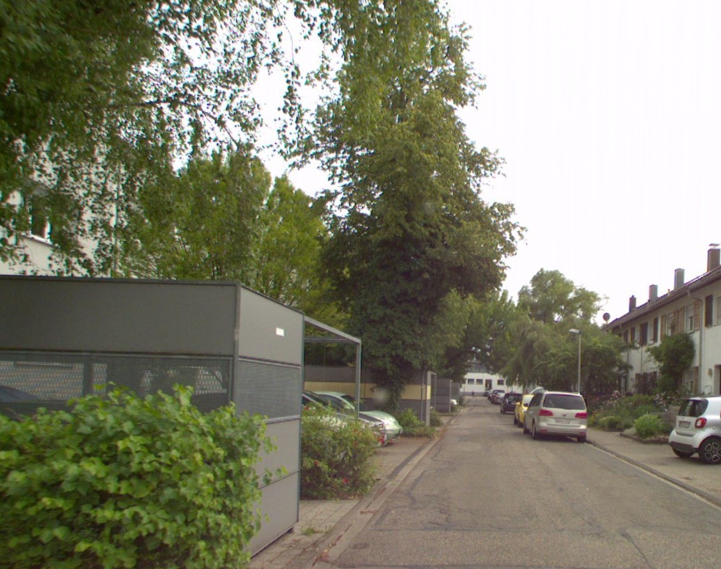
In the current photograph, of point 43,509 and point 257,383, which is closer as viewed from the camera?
point 43,509

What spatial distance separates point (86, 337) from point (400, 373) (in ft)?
47.1

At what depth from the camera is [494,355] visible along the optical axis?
55.8 m

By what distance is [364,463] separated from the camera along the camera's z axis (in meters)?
8.03

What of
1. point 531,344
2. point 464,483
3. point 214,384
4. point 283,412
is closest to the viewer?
point 214,384

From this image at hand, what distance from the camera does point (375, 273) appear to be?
62.2ft

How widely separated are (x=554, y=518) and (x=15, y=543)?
5181 millimetres

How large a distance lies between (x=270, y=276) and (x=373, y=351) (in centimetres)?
634

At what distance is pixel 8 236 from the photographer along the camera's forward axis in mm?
4770

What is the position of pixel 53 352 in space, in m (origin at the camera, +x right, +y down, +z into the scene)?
(-2.32, 0.57, 4.86)

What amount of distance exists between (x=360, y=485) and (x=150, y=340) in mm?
4406

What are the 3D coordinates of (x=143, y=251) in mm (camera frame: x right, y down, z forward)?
(-2379, -313, 7139)

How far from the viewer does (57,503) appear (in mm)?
2921

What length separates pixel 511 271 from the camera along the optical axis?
19113mm

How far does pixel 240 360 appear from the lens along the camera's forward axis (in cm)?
461

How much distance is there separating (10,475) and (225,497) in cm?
101

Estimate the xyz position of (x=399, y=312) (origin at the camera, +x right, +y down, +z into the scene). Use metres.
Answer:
(1.37, 0.91, 18.43)

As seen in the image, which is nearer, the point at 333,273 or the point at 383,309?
the point at 383,309

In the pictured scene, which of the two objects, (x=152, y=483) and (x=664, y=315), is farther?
(x=664, y=315)

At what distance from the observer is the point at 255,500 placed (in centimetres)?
360

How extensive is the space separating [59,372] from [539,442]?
1430 cm

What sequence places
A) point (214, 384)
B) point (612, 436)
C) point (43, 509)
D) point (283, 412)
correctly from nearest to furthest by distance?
point (43, 509), point (214, 384), point (283, 412), point (612, 436)

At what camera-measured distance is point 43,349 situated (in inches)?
194
